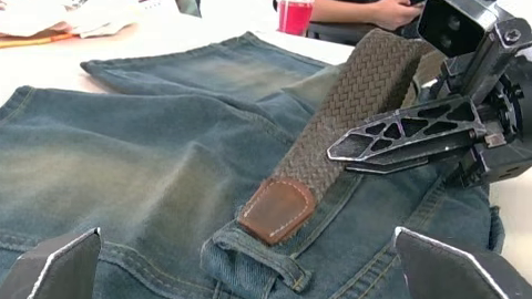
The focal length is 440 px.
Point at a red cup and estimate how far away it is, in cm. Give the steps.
Location: (295, 10)
Opposite edges: (278, 14), (310, 14)
Size in pixels = 310 - 278 = 32 px
Actual size ≈ 7.9 cm
Depth = focal length · actual size / size in pixels = 440 · 7.9 / 32 = 108.6 cm
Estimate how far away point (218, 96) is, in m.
0.38
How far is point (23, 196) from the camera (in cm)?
27.1
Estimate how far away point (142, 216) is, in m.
0.25
